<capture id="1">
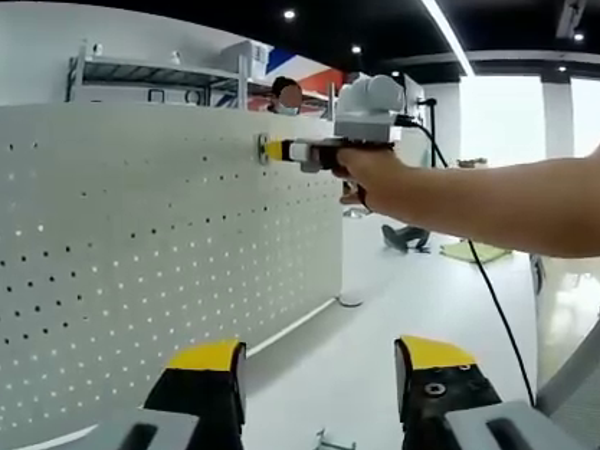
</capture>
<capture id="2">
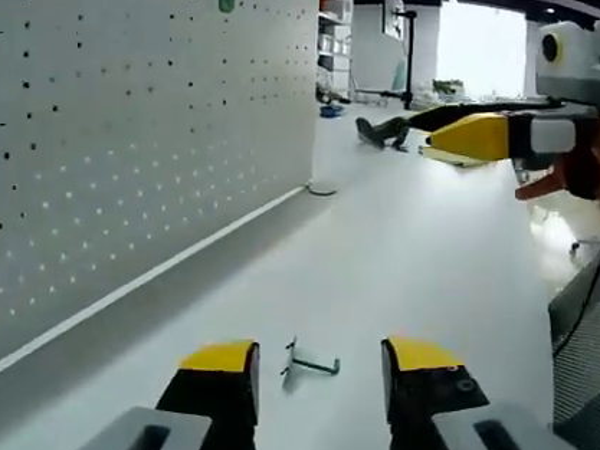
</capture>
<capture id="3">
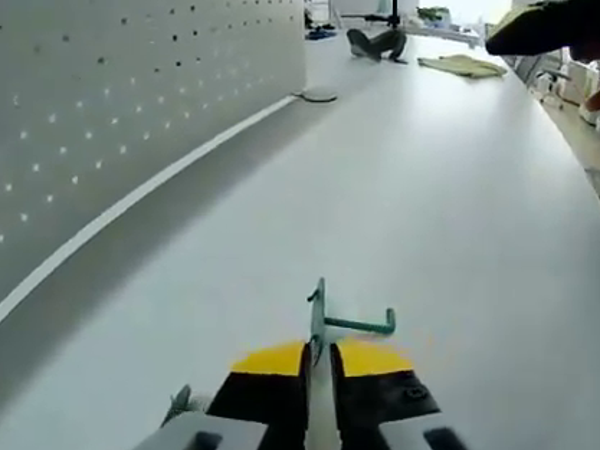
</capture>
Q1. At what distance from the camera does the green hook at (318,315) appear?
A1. Approximately 14.5 centimetres

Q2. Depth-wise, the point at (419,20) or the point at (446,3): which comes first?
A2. The point at (419,20)

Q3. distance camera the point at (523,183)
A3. Approximately 23.5 centimetres

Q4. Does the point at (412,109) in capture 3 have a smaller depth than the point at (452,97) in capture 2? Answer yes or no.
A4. Yes

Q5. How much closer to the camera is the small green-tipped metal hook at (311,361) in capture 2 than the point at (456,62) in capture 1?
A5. 430.8 centimetres

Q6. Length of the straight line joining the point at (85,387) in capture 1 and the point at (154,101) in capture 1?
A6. Approximately 288.0 centimetres

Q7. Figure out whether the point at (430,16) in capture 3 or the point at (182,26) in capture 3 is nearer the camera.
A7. The point at (182,26) in capture 3

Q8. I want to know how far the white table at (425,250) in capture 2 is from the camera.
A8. Approximately 38.2 centimetres

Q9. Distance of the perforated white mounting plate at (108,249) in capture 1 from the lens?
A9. Approximately 27.4 centimetres

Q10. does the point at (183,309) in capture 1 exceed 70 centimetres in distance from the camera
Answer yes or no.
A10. No

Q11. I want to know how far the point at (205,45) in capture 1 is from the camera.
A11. Approximately 279.6 centimetres

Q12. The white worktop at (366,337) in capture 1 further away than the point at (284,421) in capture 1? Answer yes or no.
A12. Yes

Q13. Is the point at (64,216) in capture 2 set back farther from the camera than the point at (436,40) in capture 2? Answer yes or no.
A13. No

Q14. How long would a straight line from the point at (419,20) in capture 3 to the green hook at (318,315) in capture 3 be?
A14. Approximately 371.2 centimetres

